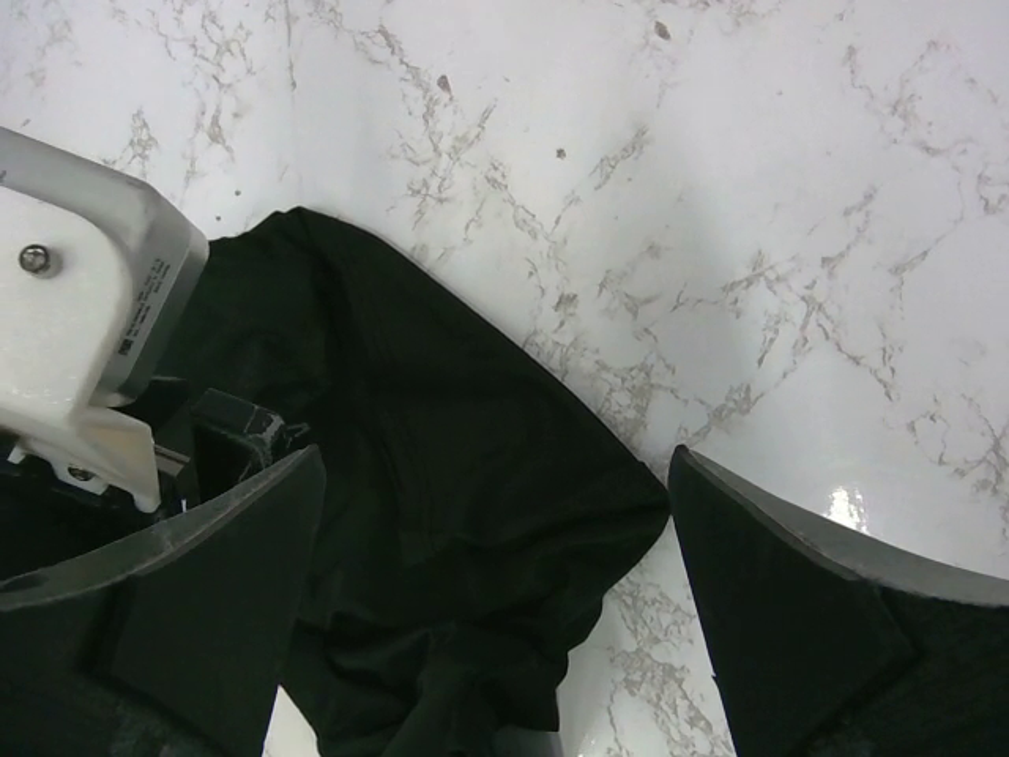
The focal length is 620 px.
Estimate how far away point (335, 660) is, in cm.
30.3
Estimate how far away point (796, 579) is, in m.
0.09
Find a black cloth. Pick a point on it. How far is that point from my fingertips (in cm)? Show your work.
Where the fingertips would meet: at (493, 466), depth ≈ 14.9 cm
Black cloth: at (489, 508), depth ≈ 30.7 cm
Forward = object depth − fingertip depth = 30.7 − 14.9 = 15.8 cm
Right of the fingertips ≈ -0.4 cm
Down from the fingertips ≈ 4.3 cm
Straight-line distance = √(forward² + right² + down²) = √(15.8² + (-0.4)² + 4.3²) = 16.4 cm
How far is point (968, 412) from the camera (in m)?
0.24
